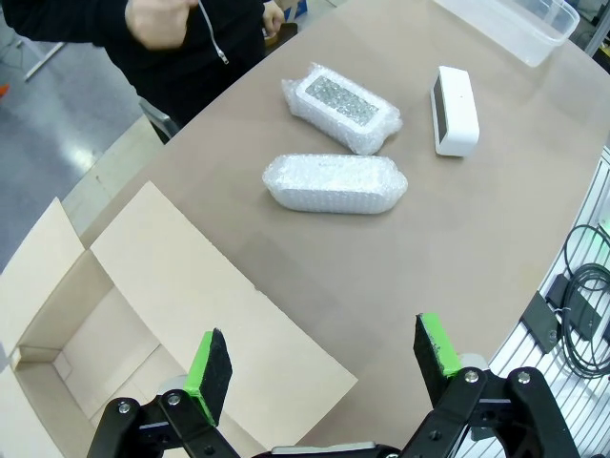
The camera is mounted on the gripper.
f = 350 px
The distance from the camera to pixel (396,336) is 426 mm.
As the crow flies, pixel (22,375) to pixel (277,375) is 411 mm.
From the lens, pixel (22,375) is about 363 mm away.
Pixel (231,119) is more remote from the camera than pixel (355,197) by 128 mm.
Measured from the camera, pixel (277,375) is 328 mm away.
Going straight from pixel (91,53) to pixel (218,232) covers 2378 mm.
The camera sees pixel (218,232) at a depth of 490 mm.
